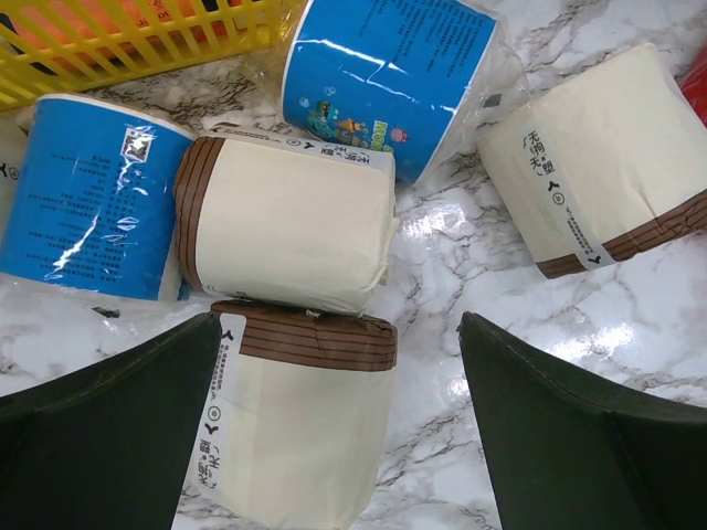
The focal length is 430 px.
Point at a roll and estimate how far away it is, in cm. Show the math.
Pixel: (598, 166)
Edge pixels: (562, 85), (649, 249)
Size in pixels = √((649 − 562)² + (249 − 85)²) = 186 px
Real size ≈ 10.6 cm
Distance from the camera = focal length × real size ÷ size in pixels = 430 × 10.6 ÷ 186 = 24.5 cm
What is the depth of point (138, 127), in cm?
23.3
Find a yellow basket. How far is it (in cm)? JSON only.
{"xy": [62, 44], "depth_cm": 26.3}
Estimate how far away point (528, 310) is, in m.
0.34
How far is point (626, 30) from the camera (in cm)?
35.4
